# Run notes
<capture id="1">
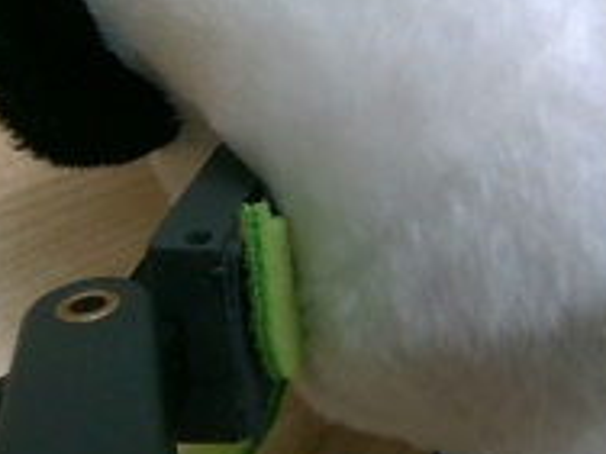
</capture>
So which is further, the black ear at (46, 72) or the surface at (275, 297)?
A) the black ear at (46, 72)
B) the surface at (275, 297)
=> A
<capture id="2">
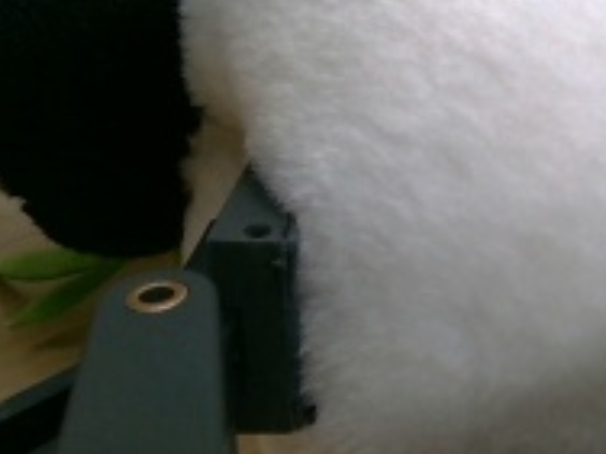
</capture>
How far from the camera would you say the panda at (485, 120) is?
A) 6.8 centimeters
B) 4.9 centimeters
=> A
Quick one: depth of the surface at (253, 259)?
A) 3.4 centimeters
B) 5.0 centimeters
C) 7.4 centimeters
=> C
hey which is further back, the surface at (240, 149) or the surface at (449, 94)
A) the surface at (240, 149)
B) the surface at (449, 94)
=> A
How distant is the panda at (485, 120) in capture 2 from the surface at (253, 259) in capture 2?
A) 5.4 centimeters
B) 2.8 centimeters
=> B
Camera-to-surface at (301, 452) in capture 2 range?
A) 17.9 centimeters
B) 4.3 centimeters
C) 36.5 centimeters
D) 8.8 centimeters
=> D
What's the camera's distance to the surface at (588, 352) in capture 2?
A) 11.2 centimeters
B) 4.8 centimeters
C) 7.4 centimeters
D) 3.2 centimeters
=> C
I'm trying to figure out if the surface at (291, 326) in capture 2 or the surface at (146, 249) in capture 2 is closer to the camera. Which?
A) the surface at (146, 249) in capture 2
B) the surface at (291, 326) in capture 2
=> B
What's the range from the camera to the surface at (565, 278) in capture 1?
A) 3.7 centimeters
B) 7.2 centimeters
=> B
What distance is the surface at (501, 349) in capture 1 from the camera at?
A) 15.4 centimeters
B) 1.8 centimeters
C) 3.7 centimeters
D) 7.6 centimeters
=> D
